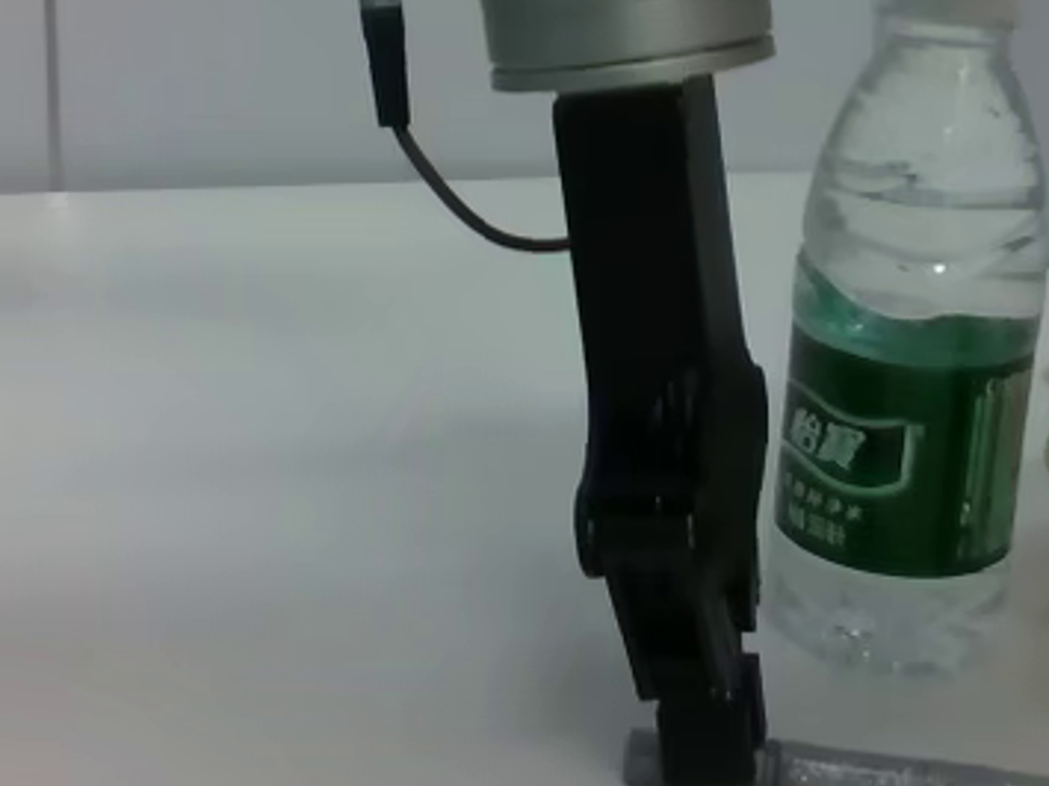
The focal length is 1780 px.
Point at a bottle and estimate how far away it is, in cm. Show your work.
Position in the image: (917, 294)
Endpoints: (795, 283), (1038, 316)
Span in the image = √((1038 - 795)² + (316 - 283)²) = 245 px
Real span ≈ 5.7 cm
Distance from the camera = focal length · real span / span in the image = 1780 · 5.7 / 245 = 41.4 cm
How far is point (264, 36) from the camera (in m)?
0.823
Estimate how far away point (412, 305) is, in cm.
67.8
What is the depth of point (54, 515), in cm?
48.7
